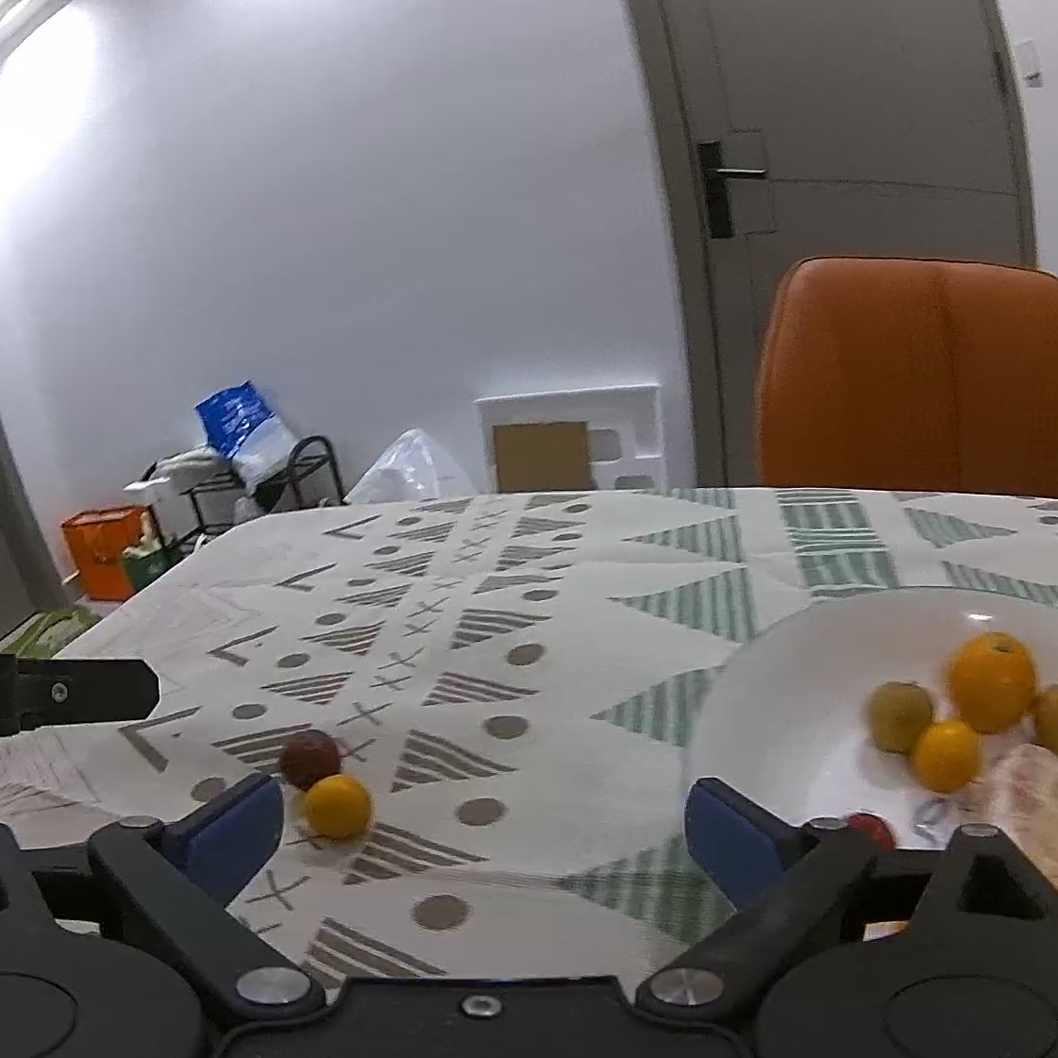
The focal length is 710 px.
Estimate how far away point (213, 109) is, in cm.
148.7
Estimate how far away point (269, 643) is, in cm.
38.7
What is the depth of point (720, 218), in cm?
132.2
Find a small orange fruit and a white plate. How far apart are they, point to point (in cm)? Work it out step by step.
Small orange fruit: at (338, 807), depth ≈ 24.6 cm
White plate: at (779, 730), depth ≈ 22.7 cm
Difference across the image ≈ 15.8 cm
Depth difference = 24.6 − 22.7 = 1.9 cm
Straight-line distance = √(difference across the image² + depth difference²) = √(15.8² + 1.9²) = 15.9 cm
